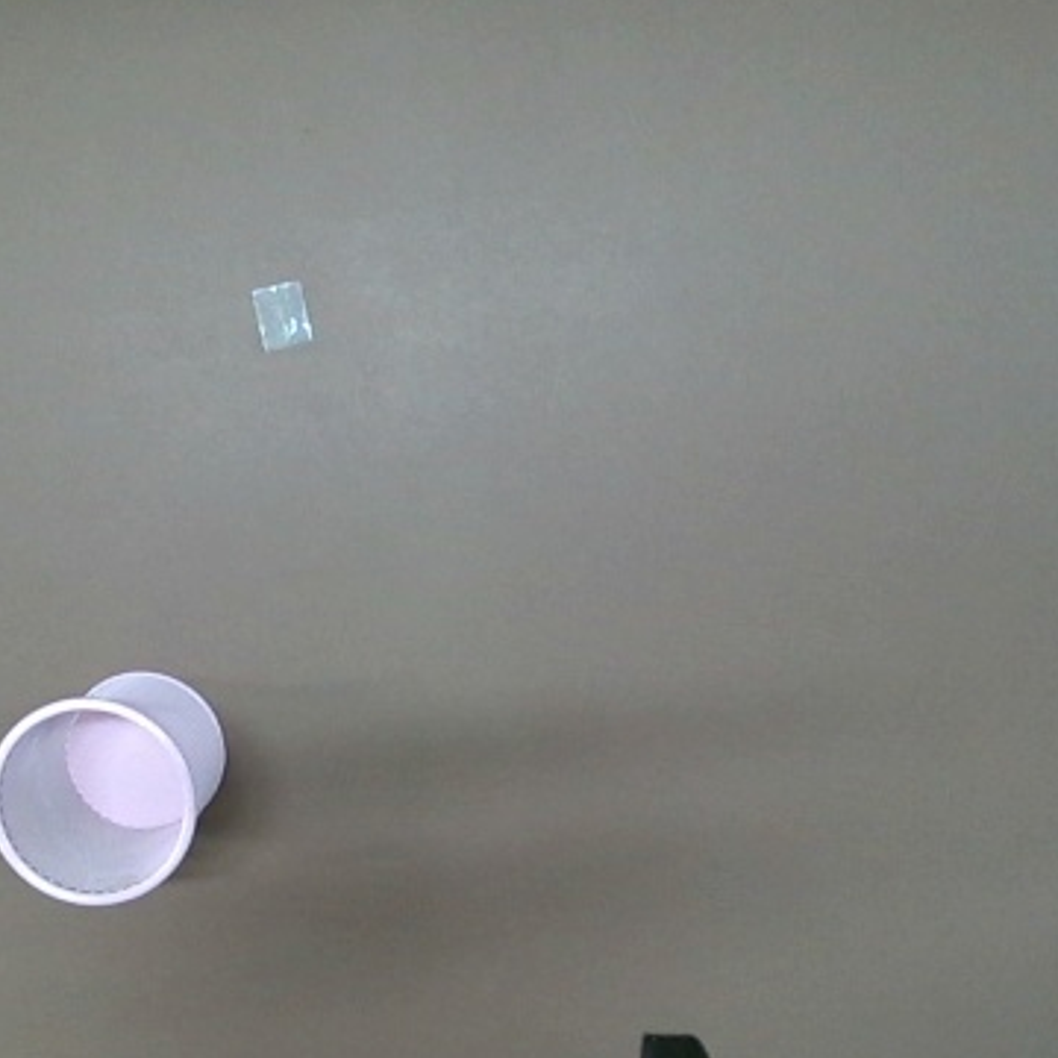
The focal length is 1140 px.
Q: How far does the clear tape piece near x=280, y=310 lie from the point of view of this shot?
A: Its depth is about 53.8 cm.
